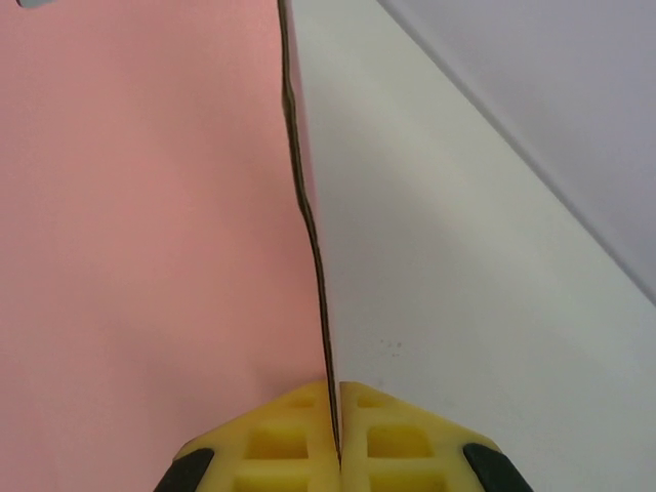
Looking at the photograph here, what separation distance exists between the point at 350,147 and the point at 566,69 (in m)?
0.206

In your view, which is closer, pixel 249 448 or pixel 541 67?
pixel 249 448

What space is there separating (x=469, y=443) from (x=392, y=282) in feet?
0.774

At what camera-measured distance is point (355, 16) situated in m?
0.390

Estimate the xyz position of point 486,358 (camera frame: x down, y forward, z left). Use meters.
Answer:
(0.087, 0.310, -0.121)

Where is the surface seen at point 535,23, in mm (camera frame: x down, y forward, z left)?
(-193, 343, -178)

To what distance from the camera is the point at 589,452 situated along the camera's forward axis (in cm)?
32.0

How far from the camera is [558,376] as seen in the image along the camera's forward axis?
33.5cm

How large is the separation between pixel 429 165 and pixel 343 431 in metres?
0.321

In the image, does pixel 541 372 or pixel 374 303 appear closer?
pixel 374 303

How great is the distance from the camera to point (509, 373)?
12.39 inches

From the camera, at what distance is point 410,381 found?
27.6 cm

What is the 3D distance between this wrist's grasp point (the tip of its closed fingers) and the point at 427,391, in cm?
20.8

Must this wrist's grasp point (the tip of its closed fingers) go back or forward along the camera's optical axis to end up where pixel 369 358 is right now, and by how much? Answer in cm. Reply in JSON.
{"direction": "forward", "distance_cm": 17.6}

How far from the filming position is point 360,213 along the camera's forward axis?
309 millimetres

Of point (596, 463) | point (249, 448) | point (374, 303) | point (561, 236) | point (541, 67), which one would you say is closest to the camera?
point (249, 448)

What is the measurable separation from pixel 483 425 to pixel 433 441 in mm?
261

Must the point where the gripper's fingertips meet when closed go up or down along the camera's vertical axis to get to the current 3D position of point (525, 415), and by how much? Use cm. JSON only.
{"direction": "down", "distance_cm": 9.5}

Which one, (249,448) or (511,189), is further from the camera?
(511,189)

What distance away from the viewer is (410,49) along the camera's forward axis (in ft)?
1.338

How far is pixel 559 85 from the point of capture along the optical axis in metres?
0.358

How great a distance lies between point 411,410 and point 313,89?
1.001 feet

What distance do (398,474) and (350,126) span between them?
308 mm

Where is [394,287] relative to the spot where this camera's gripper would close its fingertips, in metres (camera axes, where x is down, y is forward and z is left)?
(-0.005, 0.204, -0.046)

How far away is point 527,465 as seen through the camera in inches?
11.47

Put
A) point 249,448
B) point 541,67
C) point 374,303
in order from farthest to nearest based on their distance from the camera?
1. point 541,67
2. point 374,303
3. point 249,448

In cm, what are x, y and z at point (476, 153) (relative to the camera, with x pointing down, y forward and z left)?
(-9.1, 39.3, -14.4)
